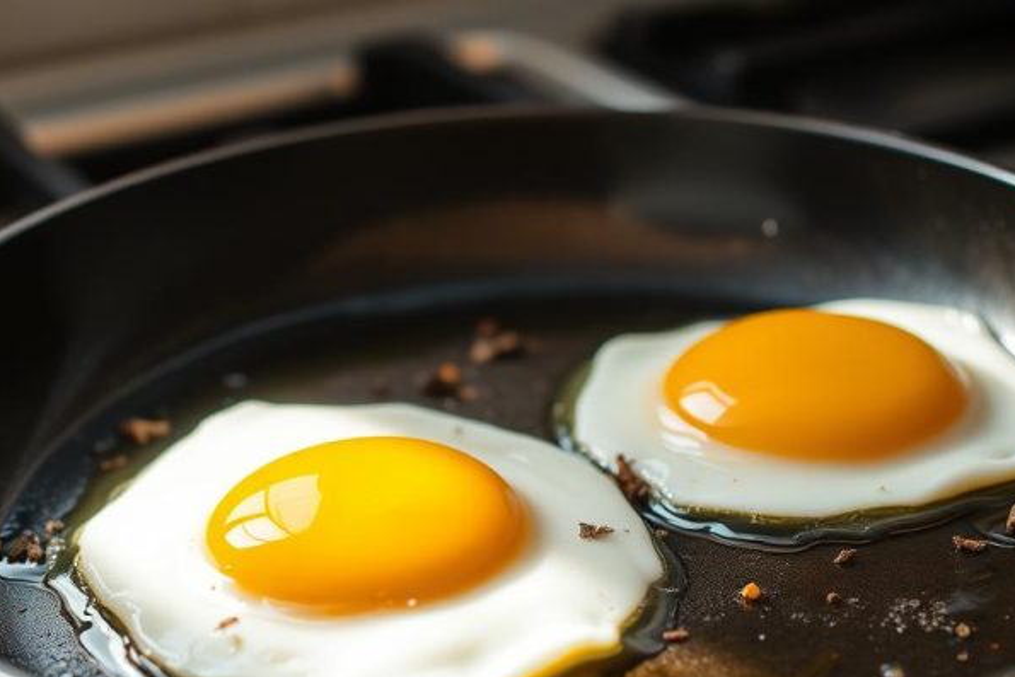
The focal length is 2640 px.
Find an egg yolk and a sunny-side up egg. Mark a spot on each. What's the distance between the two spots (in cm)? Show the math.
Egg yolk: pixel (367, 524), depth ~ 47.3 cm
Sunny-side up egg: pixel (367, 565), depth ~ 46.8 cm
Offset in the image plane ~ 0.7 cm
Depth offset = 47.3 - 46.8 = 0.5 cm
Distance = sqrt(offset in the image plane**2 + depth offset**2) = sqrt(0.7**2 + 0.5**2) = 0.9 cm
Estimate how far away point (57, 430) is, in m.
0.533
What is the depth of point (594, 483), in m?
0.511
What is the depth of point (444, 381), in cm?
54.4
